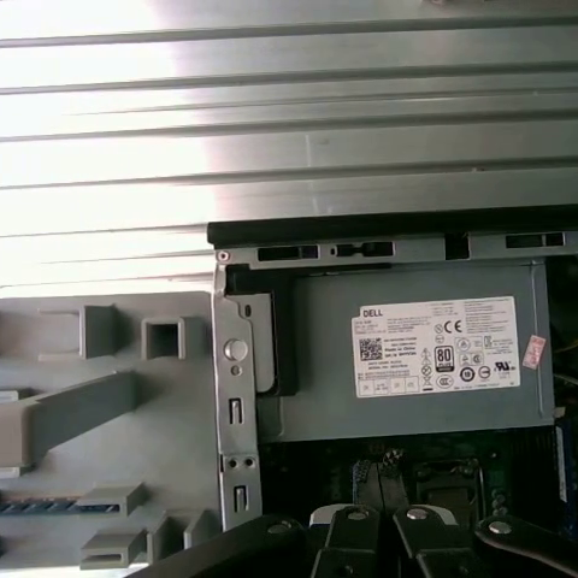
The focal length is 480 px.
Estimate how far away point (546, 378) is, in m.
0.224
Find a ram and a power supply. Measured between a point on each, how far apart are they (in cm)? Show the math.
Ram: at (36, 507), depth ≈ 35.3 cm
Power supply: at (410, 349), depth ≈ 22.3 cm
Difference across the image ≈ 29.4 cm
Depth difference = 35.3 - 22.3 = 13.0 cm
Distance = sqrt(difference across the image^2 + depth difference^2) = sqrt(29.4^2 + 13.0^2) = 32.1 cm
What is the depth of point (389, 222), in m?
0.212
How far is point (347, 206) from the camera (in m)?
0.383
